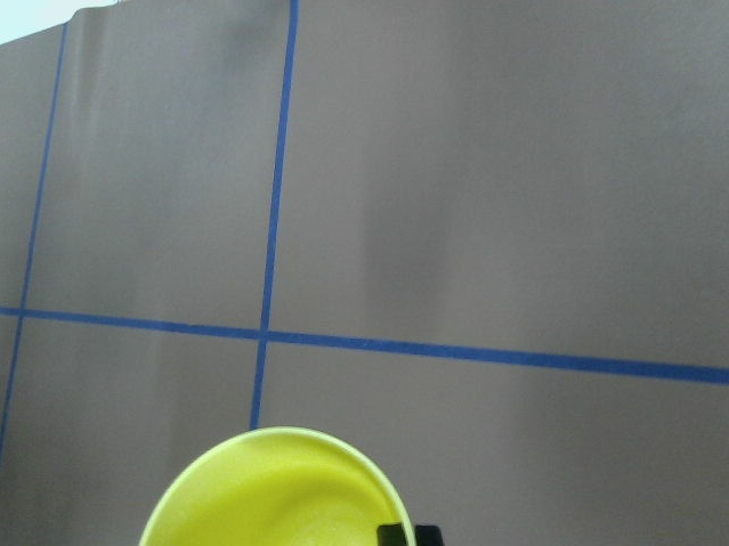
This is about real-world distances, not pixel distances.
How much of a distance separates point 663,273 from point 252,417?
1.179 ft

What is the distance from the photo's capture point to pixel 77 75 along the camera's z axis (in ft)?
2.282

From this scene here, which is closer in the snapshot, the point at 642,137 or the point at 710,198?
the point at 710,198

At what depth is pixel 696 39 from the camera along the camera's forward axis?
0.359m

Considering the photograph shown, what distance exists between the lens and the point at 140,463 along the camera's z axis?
0.546 m

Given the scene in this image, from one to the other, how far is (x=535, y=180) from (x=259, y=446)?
29.9 centimetres

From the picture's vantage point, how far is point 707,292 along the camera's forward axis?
0.338 metres

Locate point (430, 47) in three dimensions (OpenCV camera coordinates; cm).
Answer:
(5.7, -19.5, 45.4)

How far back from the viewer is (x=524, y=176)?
1.321ft

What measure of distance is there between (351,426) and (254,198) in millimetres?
240

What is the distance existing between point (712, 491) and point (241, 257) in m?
0.419

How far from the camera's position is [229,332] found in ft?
1.691

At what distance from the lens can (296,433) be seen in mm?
185

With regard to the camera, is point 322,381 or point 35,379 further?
point 35,379

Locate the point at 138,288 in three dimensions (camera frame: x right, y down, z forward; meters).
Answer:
(-0.251, 0.018, 0.585)

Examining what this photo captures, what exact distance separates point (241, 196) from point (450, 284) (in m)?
0.240

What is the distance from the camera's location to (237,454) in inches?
7.37

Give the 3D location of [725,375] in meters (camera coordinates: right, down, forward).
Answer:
(0.225, 0.064, 0.328)

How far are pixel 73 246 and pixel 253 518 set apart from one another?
56.4 centimetres

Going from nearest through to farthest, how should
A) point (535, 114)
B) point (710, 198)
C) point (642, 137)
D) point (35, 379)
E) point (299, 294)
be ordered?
1. point (710, 198)
2. point (642, 137)
3. point (535, 114)
4. point (299, 294)
5. point (35, 379)

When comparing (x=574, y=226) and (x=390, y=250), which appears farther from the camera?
(x=390, y=250)

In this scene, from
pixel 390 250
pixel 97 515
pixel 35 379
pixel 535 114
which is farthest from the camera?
pixel 35 379

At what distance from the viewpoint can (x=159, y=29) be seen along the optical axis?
0.628 m
